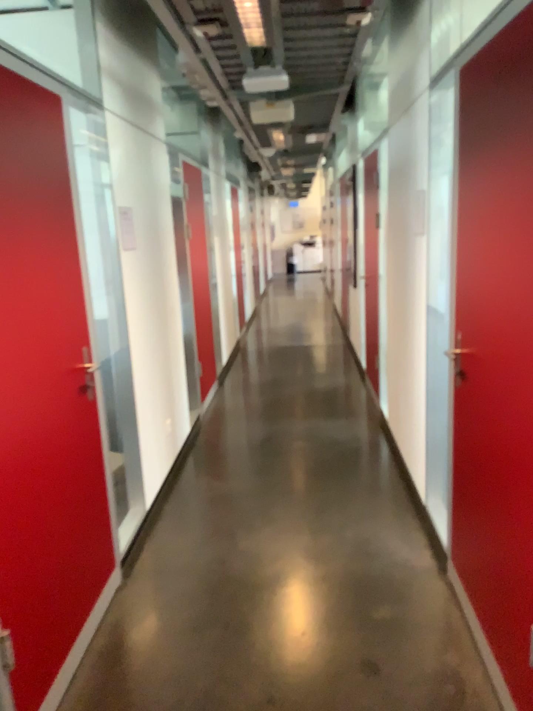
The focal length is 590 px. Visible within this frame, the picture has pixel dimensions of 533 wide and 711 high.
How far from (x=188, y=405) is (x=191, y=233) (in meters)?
1.43

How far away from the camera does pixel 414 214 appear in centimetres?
320

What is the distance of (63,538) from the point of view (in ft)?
7.05

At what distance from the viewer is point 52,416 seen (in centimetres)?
208

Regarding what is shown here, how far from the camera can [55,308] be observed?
2137mm

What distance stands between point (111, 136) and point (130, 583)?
2.16 metres

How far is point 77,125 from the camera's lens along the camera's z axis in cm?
255

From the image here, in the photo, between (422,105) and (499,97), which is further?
(422,105)

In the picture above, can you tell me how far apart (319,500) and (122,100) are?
2.46 metres

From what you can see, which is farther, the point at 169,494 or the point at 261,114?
the point at 261,114

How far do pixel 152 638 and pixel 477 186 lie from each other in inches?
81.0

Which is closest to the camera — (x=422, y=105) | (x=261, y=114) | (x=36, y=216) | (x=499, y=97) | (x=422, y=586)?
(x=499, y=97)

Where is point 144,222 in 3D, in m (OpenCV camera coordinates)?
(-0.71, -0.74, 3.43)

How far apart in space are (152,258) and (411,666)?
100 inches

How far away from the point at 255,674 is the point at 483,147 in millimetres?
1953

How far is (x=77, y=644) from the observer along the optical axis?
222 centimetres

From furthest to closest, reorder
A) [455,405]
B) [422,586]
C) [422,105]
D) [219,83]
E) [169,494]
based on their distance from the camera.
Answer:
1. [169,494]
2. [219,83]
3. [422,105]
4. [422,586]
5. [455,405]

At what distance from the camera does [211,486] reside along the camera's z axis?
364 centimetres

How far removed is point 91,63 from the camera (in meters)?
2.67

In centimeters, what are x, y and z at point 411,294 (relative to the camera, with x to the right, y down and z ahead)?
(83, -30, 334)

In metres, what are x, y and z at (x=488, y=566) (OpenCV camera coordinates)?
(0.75, 0.74, 1.98)

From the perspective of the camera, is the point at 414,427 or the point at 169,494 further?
the point at 169,494

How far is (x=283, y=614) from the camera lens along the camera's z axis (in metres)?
2.42
